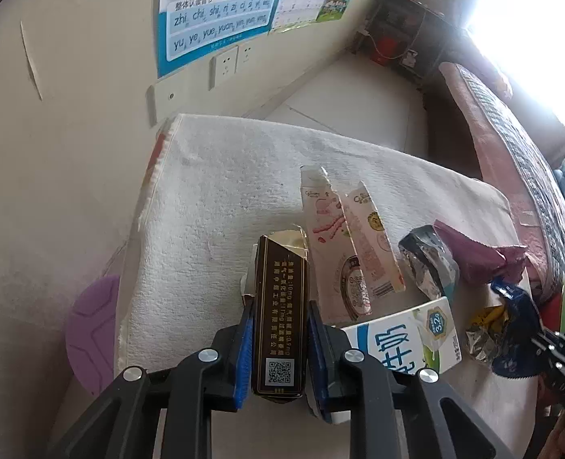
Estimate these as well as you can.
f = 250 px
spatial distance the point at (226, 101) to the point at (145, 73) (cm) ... 32.6
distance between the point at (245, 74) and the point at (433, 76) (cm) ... 181.2
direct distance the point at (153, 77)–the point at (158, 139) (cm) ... 23.1
